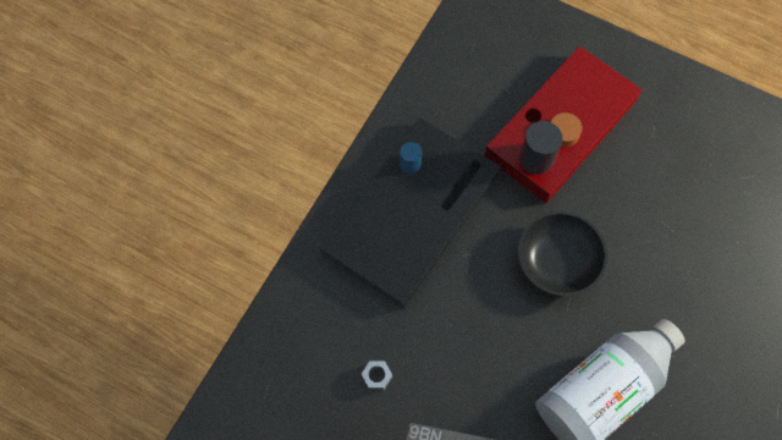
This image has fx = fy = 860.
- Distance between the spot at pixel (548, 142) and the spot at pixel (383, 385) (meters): 0.29
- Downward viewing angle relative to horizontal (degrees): 69
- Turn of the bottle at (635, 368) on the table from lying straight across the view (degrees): 39
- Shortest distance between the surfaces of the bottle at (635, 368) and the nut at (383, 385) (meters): 0.14
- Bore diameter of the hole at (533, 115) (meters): 0.02
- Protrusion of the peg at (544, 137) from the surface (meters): 0.05
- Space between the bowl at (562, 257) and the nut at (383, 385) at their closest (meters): 0.16
